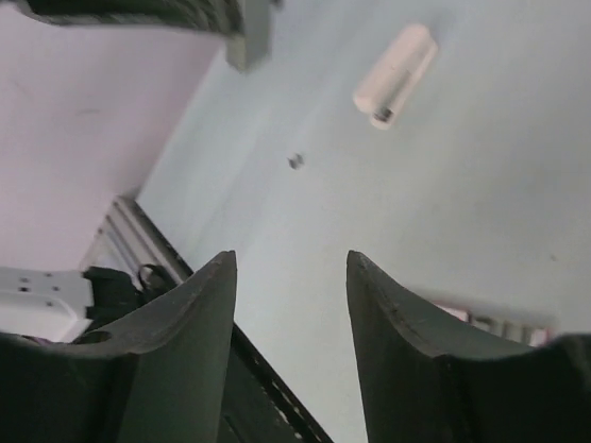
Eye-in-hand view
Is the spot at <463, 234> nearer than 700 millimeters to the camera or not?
Yes.
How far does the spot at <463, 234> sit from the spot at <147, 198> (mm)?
533 millimeters.
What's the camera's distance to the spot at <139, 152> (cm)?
73.3 centimeters.
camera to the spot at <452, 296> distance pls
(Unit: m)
0.357 meters.
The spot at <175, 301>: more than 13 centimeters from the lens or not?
No.
